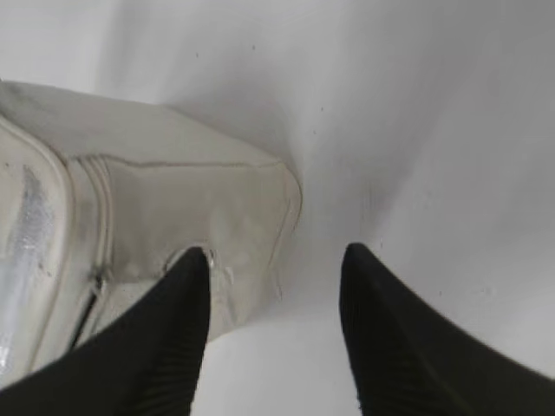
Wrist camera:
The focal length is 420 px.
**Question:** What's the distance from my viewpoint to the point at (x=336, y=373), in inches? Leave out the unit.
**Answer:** 9.1

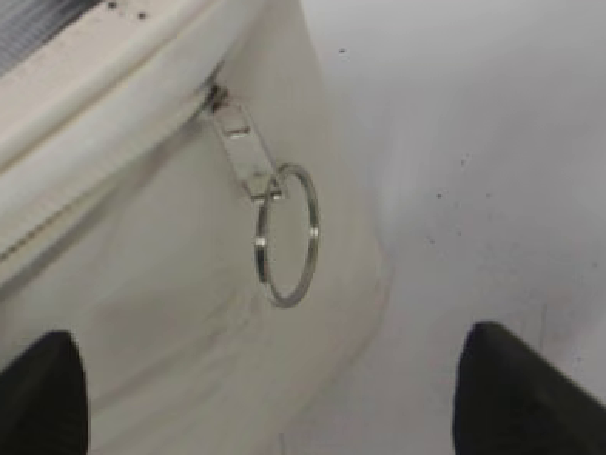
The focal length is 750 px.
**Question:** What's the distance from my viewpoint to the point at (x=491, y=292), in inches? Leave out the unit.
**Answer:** 7.8

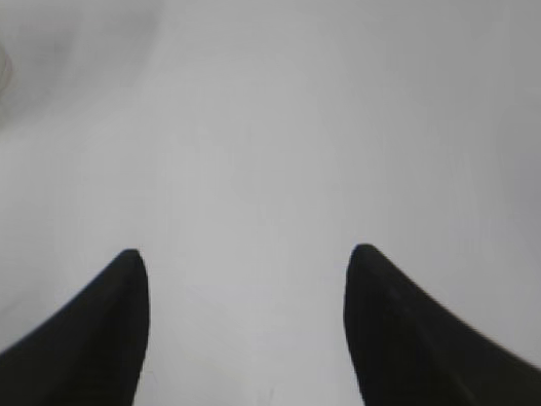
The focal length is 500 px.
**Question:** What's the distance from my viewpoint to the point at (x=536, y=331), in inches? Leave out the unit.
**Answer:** 13.1

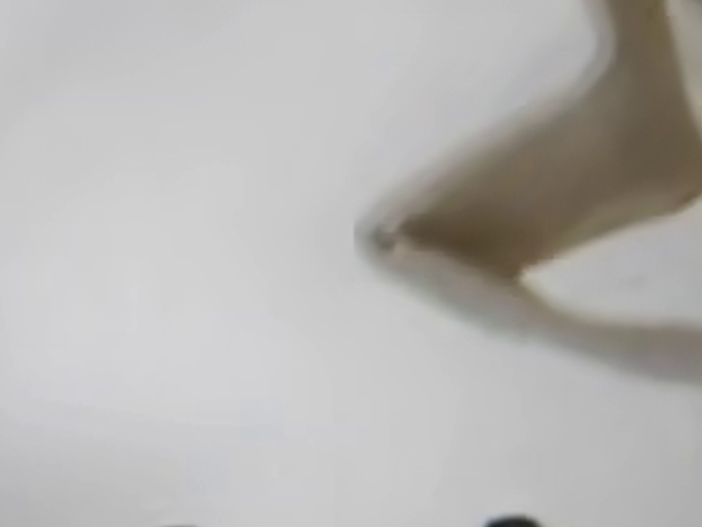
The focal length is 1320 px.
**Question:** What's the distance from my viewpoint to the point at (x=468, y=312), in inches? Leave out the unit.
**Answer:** 7.9

